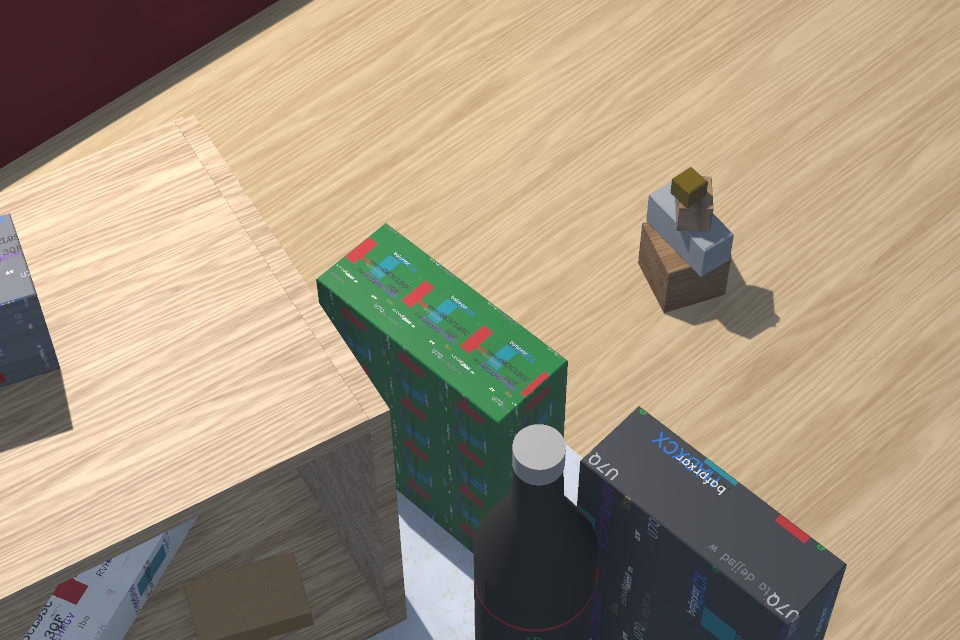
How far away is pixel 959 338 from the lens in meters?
1.48

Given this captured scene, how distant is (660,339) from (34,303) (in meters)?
0.56

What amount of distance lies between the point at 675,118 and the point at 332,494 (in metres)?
0.49

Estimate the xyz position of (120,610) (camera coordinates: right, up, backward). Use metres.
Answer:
(-0.244, -0.197, -1.293)

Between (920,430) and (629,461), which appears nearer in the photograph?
(629,461)

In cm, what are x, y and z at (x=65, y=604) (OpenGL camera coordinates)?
(-28.0, -19.2, -128.7)

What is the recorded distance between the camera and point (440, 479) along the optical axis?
1324mm

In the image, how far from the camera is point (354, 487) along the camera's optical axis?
4.058 feet

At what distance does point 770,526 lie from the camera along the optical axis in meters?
1.13

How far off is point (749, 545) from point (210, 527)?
428 millimetres

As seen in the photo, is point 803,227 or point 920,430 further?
point 803,227

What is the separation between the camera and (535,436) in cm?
107.1

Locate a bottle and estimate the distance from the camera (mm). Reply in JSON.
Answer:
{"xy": [535, 551], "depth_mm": 1119}

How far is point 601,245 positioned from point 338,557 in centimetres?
35.1

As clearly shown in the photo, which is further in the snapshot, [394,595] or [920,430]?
[920,430]

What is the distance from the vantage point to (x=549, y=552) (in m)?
1.12

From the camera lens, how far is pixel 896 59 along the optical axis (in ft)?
5.40

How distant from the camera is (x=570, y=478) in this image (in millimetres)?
1404
